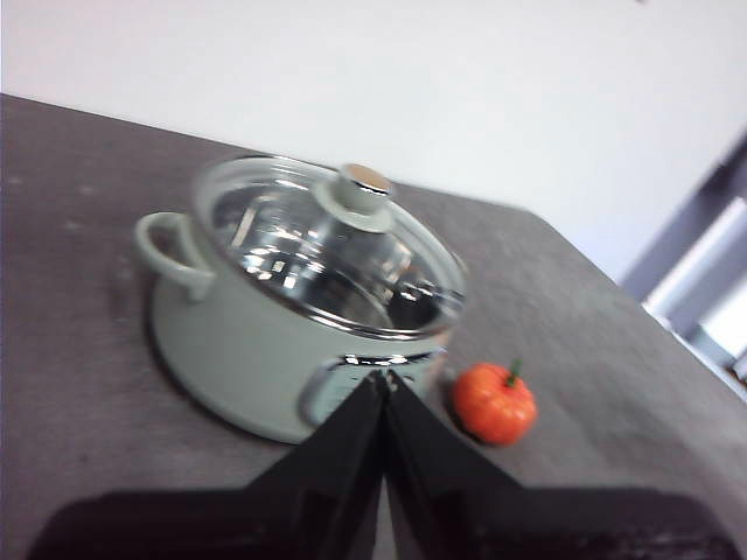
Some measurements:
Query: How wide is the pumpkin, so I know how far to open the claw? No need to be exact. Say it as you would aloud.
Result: Eight centimetres.
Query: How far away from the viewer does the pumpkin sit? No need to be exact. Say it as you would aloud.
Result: Fifty-one centimetres.
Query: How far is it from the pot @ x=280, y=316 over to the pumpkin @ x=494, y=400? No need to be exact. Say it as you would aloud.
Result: Twenty-six centimetres.
